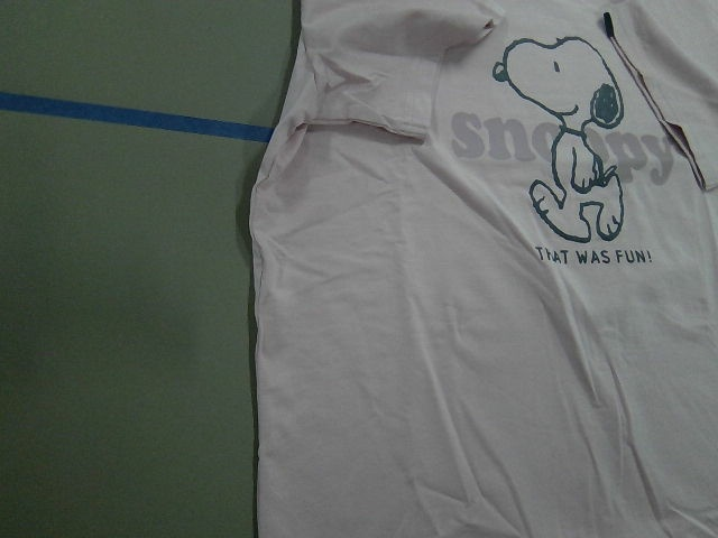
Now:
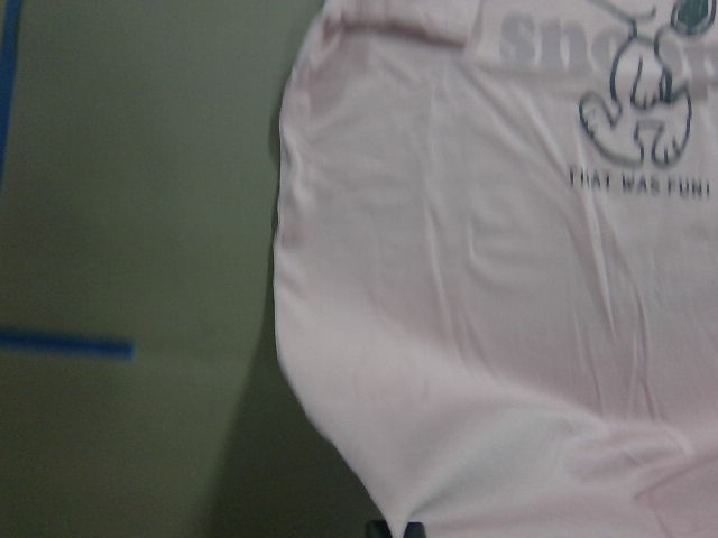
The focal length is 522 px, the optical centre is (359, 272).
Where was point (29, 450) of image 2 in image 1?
out of view
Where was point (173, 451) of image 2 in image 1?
out of view
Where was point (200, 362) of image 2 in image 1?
out of view
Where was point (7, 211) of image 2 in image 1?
out of view
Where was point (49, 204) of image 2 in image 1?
out of view
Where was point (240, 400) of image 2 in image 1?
out of view
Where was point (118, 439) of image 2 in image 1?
out of view
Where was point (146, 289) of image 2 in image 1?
out of view
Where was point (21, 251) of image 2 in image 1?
out of view
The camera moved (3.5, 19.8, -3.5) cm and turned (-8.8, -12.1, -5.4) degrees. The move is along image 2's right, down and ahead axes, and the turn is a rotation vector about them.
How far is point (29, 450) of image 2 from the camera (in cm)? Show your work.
Same point in image 1: out of view, so can't triangulate
Estimated depth ≈ 31.3 cm
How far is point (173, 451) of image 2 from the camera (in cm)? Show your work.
Same point in image 1: out of view, so can't triangulate
Estimated depth ≈ 32.4 cm
